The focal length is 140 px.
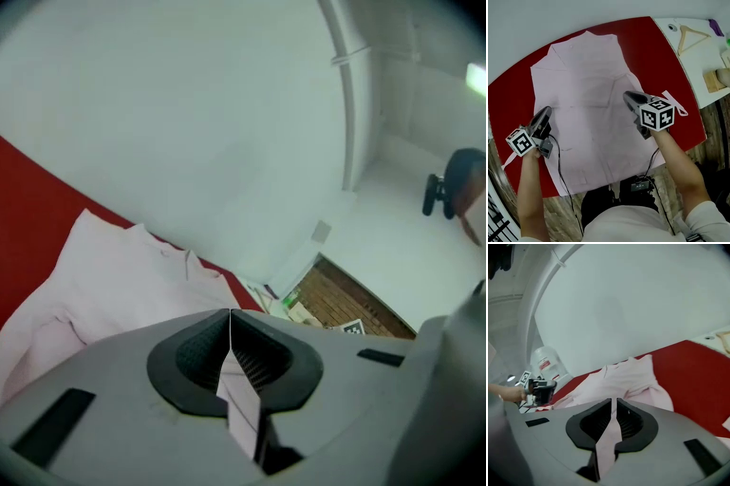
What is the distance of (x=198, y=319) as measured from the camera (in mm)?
89

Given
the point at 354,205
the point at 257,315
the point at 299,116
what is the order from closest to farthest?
the point at 257,315 → the point at 299,116 → the point at 354,205

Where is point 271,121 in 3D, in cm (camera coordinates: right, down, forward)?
(11.8, -46.1, 45.0)

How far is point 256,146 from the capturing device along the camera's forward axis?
482 millimetres

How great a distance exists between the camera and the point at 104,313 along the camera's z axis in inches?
4.45

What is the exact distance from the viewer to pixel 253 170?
539 millimetres

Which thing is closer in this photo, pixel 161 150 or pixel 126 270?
pixel 126 270

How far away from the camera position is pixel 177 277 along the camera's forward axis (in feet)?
1.116

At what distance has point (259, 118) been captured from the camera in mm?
415

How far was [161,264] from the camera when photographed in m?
0.326

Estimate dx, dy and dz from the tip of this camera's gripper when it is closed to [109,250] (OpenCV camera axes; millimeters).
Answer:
(-230, -37, 81)

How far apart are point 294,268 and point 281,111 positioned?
4.372ft

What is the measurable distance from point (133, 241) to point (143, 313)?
0.629 ft

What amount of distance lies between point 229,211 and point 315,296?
1393 mm

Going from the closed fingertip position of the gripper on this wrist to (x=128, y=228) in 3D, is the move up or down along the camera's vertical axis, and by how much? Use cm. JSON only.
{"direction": "up", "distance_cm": 9.1}

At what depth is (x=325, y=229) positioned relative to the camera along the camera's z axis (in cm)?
136.5

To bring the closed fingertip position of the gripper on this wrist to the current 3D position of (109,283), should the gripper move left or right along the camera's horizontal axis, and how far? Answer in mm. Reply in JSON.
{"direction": "left", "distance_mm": 182}

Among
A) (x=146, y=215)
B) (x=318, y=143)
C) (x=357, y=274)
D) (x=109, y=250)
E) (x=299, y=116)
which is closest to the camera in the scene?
(x=109, y=250)

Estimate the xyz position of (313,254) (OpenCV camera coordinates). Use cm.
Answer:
(74.2, 12.5, 144.7)

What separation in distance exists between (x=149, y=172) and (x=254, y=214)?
500 millimetres

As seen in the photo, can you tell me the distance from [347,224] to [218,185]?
1.515m

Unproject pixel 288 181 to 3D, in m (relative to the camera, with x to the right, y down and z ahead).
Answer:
(0.251, -0.326, 0.726)

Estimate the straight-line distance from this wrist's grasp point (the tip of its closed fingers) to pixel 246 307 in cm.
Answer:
50.0

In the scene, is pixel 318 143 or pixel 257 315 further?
pixel 318 143

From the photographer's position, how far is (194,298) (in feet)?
1.018

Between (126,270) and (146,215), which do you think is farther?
(146,215)

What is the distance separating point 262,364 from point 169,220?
46.8cm
